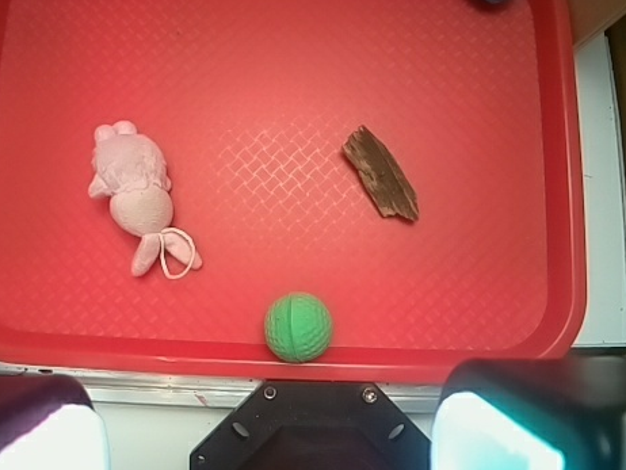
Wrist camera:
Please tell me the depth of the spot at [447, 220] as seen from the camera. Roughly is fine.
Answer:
About 33 centimeters.
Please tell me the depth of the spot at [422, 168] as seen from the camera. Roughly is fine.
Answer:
About 33 centimeters.
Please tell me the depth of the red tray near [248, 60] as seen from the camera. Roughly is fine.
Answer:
About 33 centimeters.
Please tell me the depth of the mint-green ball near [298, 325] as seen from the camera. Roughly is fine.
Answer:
About 28 centimeters.
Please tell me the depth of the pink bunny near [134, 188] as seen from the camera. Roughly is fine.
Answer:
About 28 centimeters.
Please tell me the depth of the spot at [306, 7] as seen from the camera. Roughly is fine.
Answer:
About 34 centimeters.
